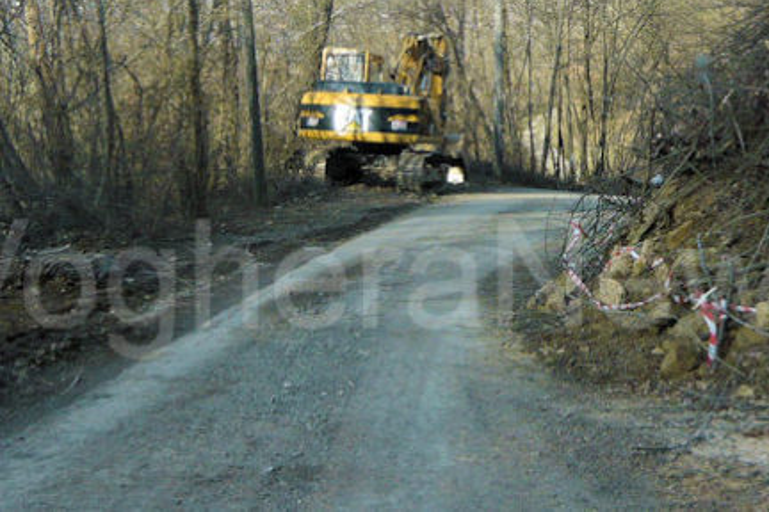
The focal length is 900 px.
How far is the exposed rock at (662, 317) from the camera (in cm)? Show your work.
Edge pixels: (662, 301), (662, 331)
True span ≈ 23.2 cm
Apparent span = 331 - 301 = 30 px
Depth = focal length × true span / apparent span = 900 × 23.2 / 30 = 696.0 cm
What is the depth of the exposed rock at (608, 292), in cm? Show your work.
Edge pixels: (593, 291), (626, 291)
True span ≈ 28.1 cm
Apparent span = 626 - 593 = 33 px
Depth = focal length × true span / apparent span = 900 × 28.1 / 33 = 766.4 cm
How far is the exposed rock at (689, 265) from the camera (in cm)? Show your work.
Edge pixels: (688, 248), (688, 278)
True span ≈ 24.2 cm
Apparent span = 278 - 248 = 30 px
Depth = focal length × true span / apparent span = 900 × 24.2 / 30 = 726.0 cm
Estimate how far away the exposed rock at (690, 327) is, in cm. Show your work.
Edge pixels: (668, 330), (708, 330)
True span ≈ 29.7 cm
Apparent span = 708 - 668 = 40 px
Depth = focal length × true span / apparent span = 900 × 29.7 / 40 = 668.2 cm
